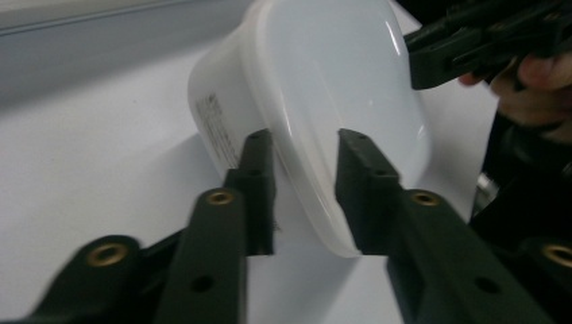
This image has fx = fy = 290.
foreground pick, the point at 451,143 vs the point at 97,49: point at 97,49
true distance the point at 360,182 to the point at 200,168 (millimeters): 110
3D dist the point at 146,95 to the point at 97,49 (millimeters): 41
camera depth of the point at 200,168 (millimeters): 171
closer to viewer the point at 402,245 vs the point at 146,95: point at 402,245
